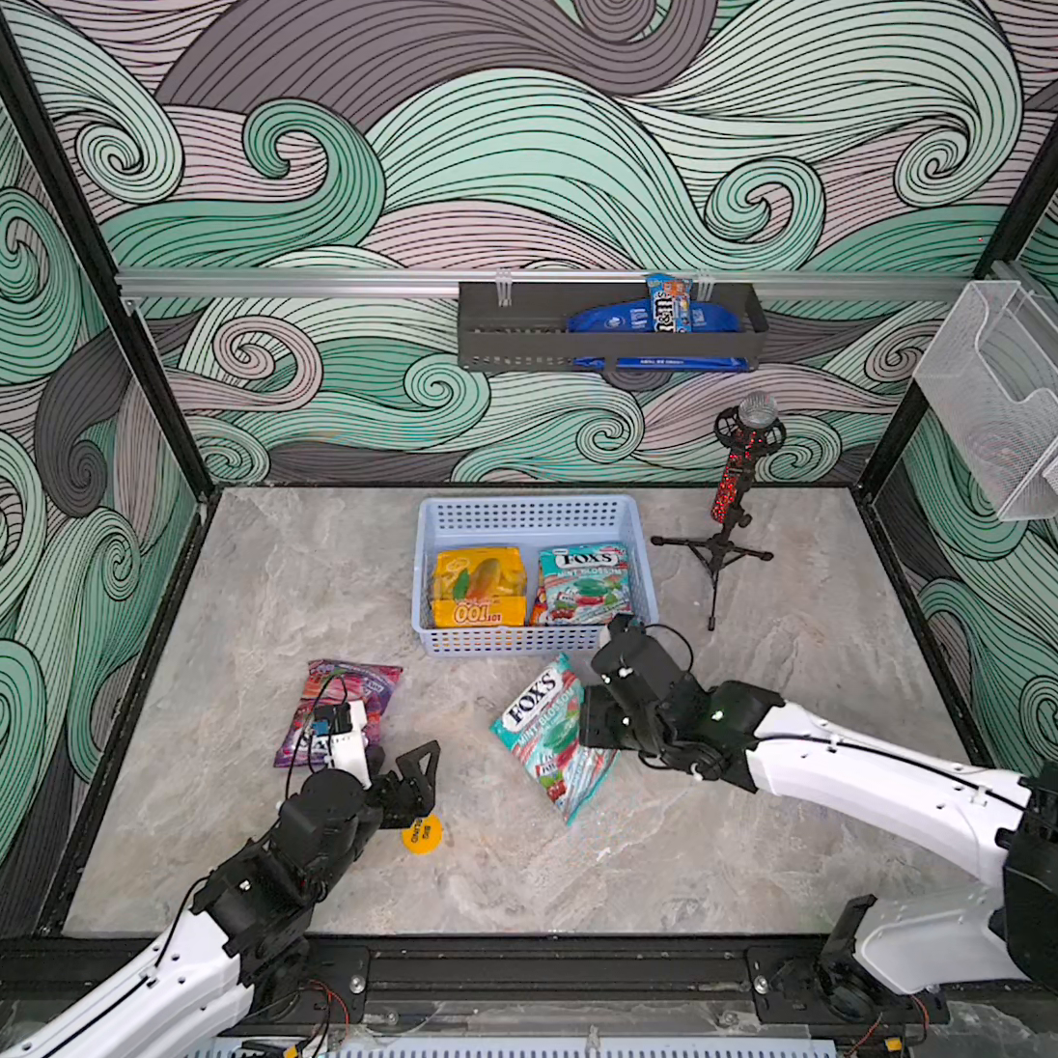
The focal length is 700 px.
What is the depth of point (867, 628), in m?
1.047
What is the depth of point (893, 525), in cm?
121.9
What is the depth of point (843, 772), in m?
0.512
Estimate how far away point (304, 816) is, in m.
0.605
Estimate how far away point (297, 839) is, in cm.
60.5
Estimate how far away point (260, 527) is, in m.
1.180
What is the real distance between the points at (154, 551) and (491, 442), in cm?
57.7
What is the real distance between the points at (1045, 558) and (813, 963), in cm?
57.0
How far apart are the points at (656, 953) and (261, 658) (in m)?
0.642
